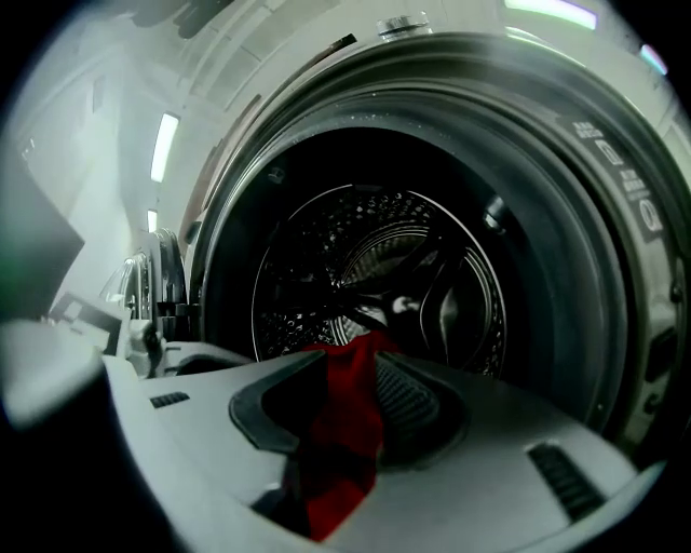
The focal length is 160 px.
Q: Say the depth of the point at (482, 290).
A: 36.6 cm, roughly.
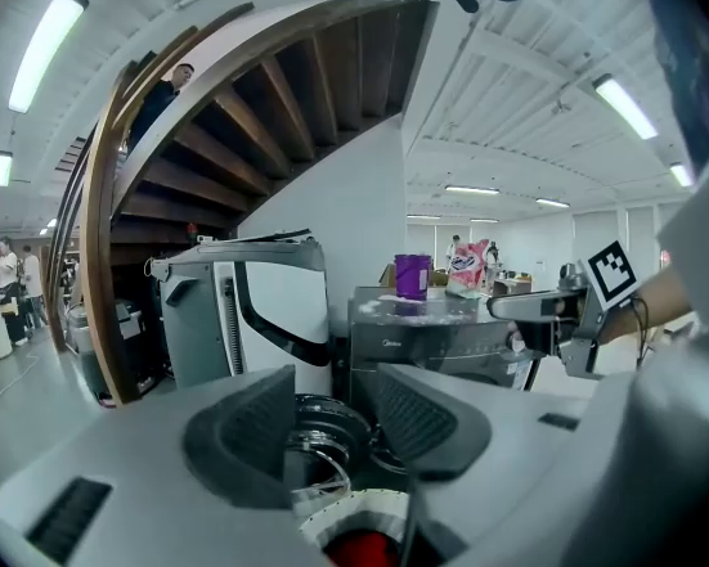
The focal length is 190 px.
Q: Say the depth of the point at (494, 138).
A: 191.3 cm, roughly.
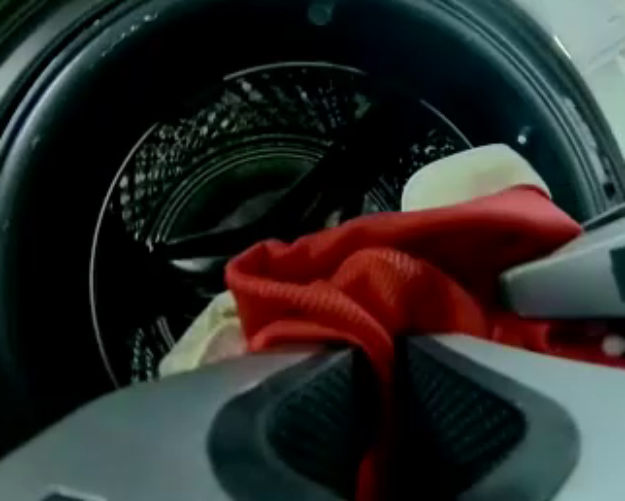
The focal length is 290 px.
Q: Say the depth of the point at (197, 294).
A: 52.8 cm, roughly.
